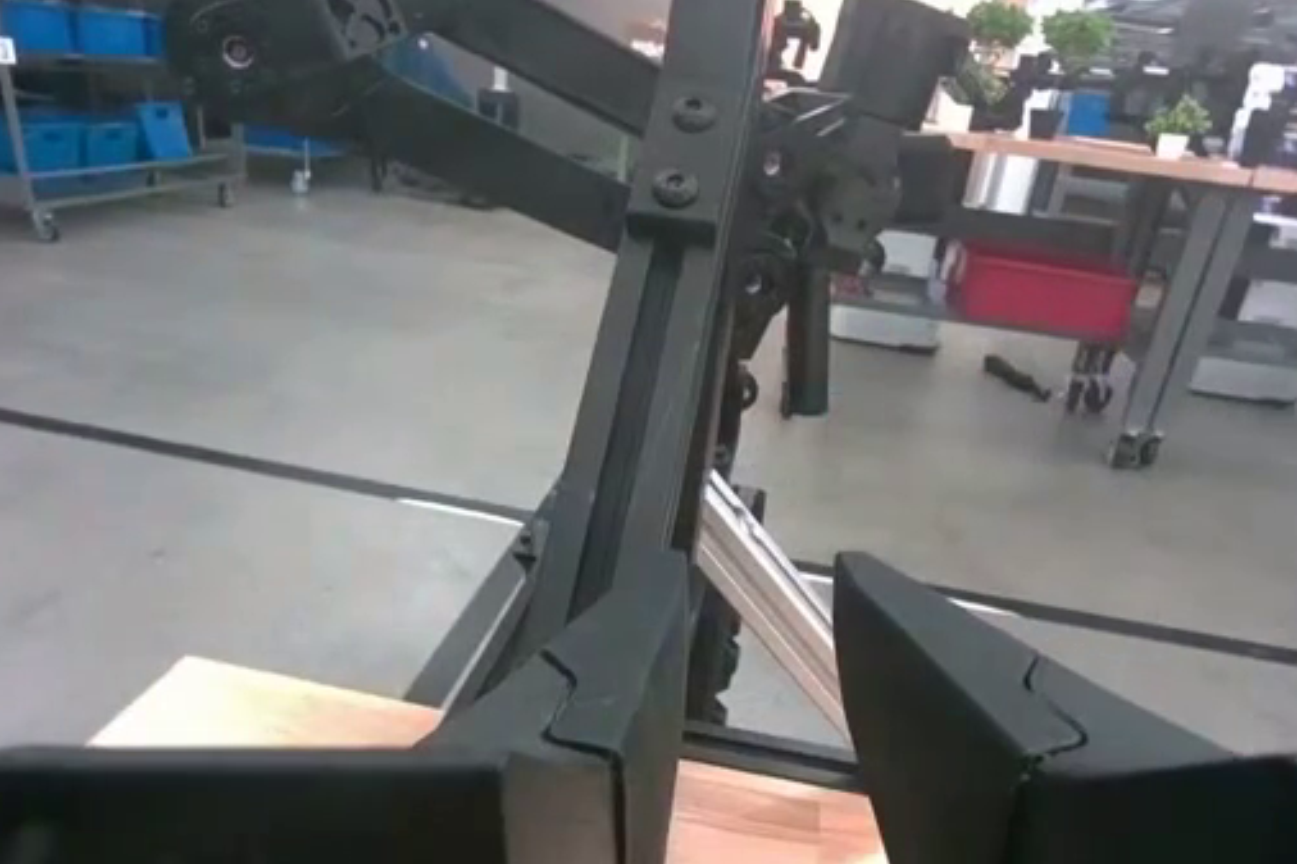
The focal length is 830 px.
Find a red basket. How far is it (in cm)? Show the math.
Position in the image: (1024, 290)
Edge pixels: (949, 277), (1131, 307)
Size in the image = √((1131 - 949)² + (307 - 277)²) = 184 px
Physical size ≈ 60.8 cm
Distance = focal length × physical size / size in the image = 830 × 60.8 / 184 = 274.3 cm
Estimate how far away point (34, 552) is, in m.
1.790
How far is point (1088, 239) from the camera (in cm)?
300.0
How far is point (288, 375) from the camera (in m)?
2.823
